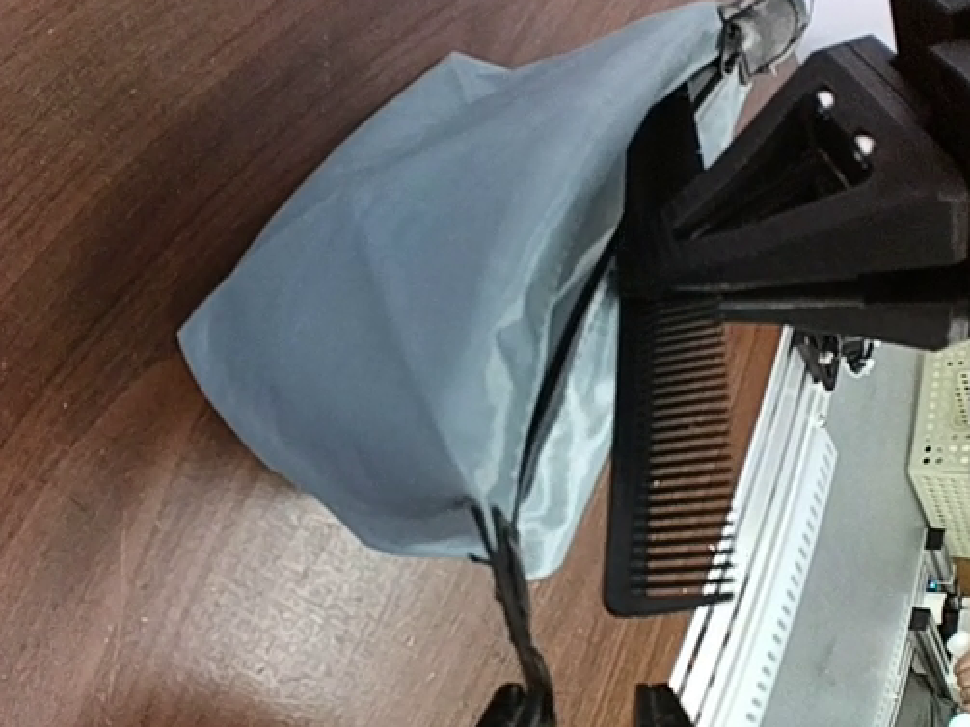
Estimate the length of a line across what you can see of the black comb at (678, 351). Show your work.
Real size ≈ 2.3 cm
Edges: (619, 351), (726, 351)
Size in pixels = 726 - 619 = 107 px
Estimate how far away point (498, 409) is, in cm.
10.7
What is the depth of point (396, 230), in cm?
12.7
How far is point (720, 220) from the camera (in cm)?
15.2
